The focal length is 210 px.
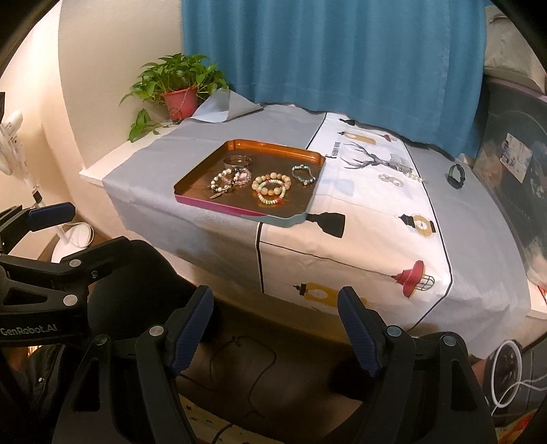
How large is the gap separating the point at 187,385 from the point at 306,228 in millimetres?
666

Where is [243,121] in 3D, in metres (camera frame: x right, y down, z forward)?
(-0.111, -0.392, 0.676)

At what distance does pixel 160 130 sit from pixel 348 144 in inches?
27.42

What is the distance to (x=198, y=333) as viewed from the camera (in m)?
0.086

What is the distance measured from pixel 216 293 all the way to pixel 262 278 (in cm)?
38.7

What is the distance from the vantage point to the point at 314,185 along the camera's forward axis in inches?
15.41

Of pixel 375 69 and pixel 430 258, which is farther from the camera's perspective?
pixel 375 69

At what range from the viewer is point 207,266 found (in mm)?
463

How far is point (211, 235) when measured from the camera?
35.8cm

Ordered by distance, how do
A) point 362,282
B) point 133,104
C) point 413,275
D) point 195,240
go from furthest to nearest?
point 133,104, point 195,240, point 362,282, point 413,275

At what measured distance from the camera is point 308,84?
667mm

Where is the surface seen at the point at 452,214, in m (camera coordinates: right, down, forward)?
(0.406, -0.038, 0.350)

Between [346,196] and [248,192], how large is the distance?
0.586 feet

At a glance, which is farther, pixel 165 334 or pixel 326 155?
pixel 326 155

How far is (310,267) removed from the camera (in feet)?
1.042

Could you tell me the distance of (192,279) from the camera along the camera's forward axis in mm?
692

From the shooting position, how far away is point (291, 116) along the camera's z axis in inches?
28.48
